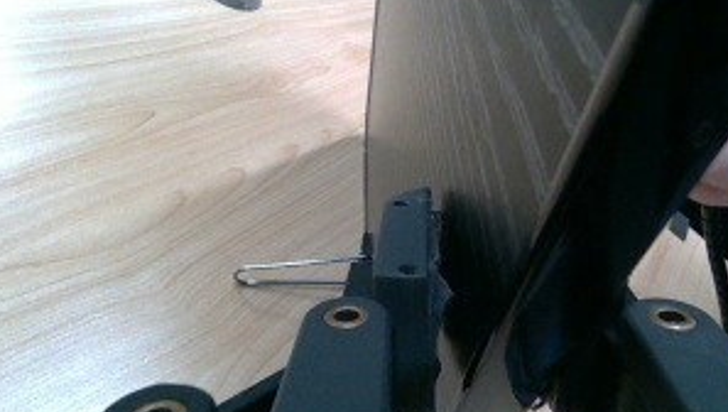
For my depth test, please say which of the spot at [682, 317] and the spot at [449, 177] is the farther object. Answer in a sentence. -> The spot at [449, 177] is farther.
